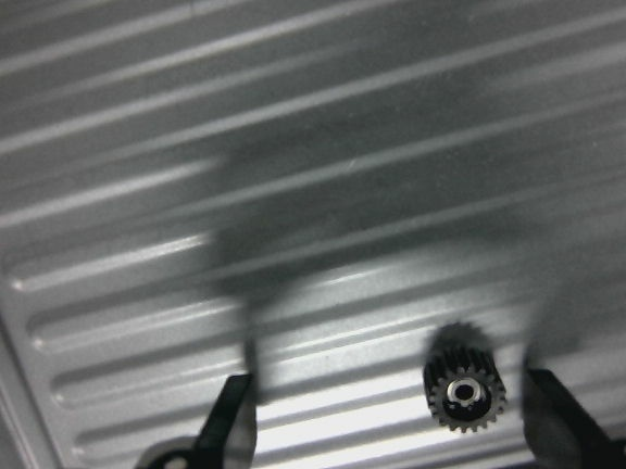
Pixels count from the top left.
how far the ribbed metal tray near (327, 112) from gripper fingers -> roughly 89 mm
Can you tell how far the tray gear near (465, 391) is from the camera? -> roughly 141 mm
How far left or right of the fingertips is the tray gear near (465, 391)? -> right by 20 mm
